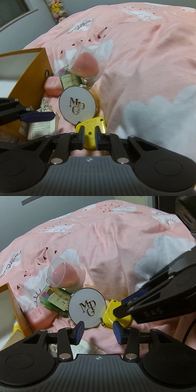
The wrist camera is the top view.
Checking: how far is the orange box at (31, 84) from my camera right now?
=> 22 cm from the camera.
Depth reading at the yellow tape measure at (90, 126)?
=> Close to 18 cm.
Distance from camera to the spot at pixel (85, 29) minus distance to the spot at pixel (127, 44): what is it?
=> 29 cm farther.
